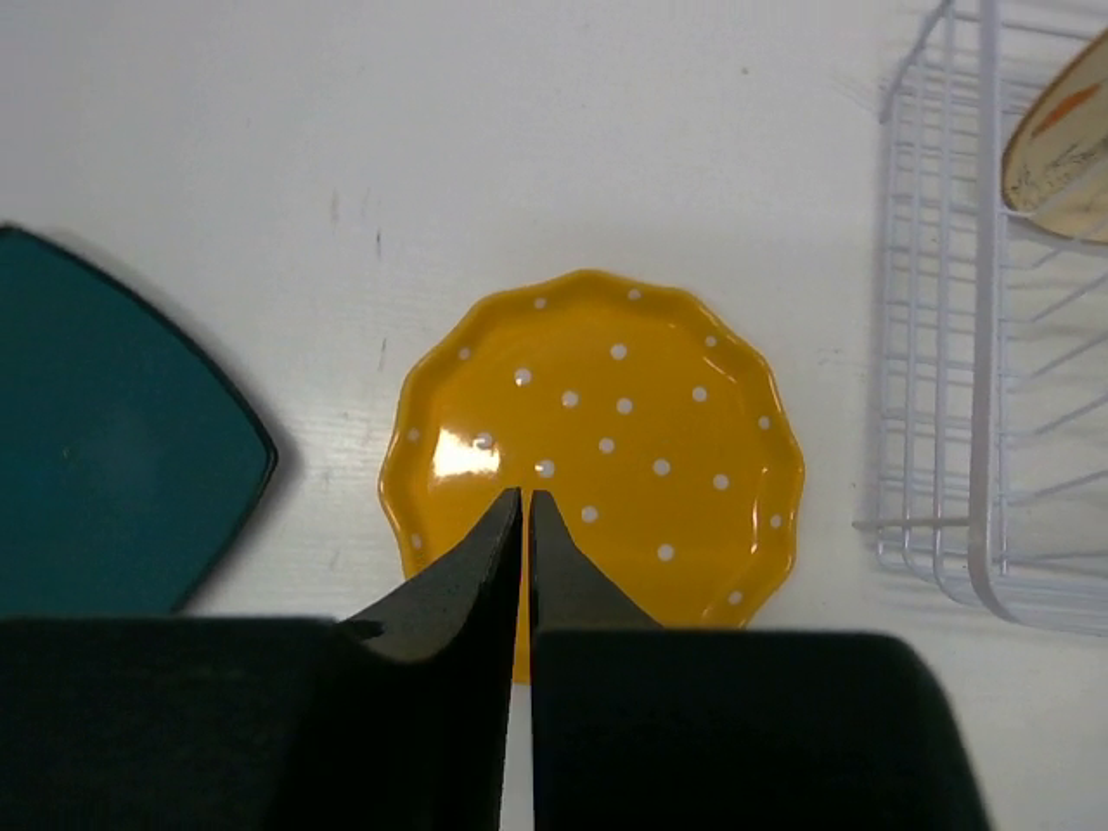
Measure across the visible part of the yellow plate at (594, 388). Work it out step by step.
Real size ≈ 19.2 cm
Edge pixels: (399, 403), (802, 481)
Size in the image = √((802 - 399)² + (481 - 403)²) = 410 px
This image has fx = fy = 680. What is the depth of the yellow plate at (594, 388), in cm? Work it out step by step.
Depth = focal length × real size / size in the image = 680 × 19.2 / 410 = 31.8 cm
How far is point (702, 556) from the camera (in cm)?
32.3
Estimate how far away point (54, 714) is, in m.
0.031
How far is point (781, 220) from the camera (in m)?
0.360
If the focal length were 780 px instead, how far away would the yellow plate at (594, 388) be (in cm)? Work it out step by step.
Depth = focal length × real size / size in the image = 780 × 19.2 / 410 = 36.5 cm
